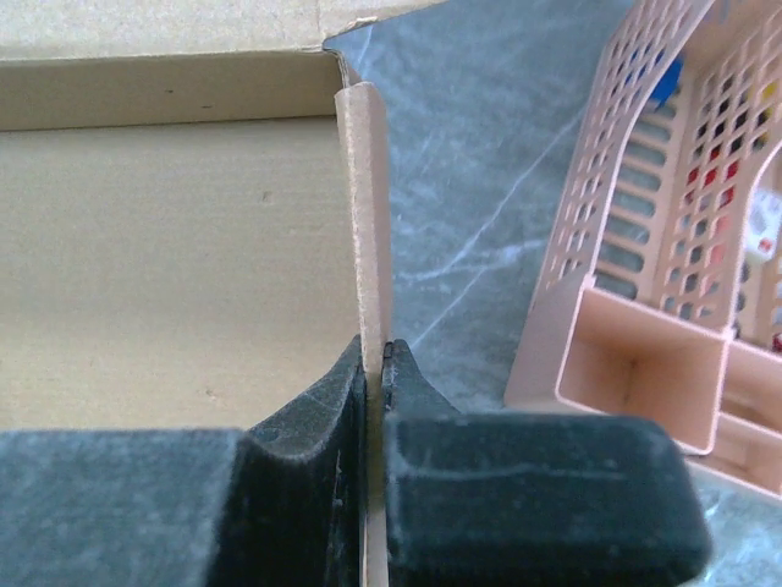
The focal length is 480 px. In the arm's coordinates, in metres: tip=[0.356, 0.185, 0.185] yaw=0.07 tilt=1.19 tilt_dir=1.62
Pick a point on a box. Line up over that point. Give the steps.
Box: pixel (193, 192)
Where the gripper would land: (390, 344)
Error right in the image: about -0.073 m
Error up in the image: about 0.057 m
Image right, in the arm's axes = (cos(yaw), sin(yaw)) = (cos(0.07), sin(0.07)) = (0.998, 0.070)
Image up, in the arm's axes = (-sin(yaw), cos(yaw)) = (-0.070, 0.998)
Move = error right * image right + error up * image up = -0.073 * (0.998, 0.070) + 0.057 * (-0.070, 0.998) = (-0.077, 0.052) m
New position = tip + move = (0.356, 0.185) + (-0.077, 0.052) = (0.279, 0.237) m
Distance to move = sqrt((-0.077)^2 + 0.052^2) = 0.093 m
Lined up to begin with (within 0.02 m)? 0.093 >= 0.02, so no
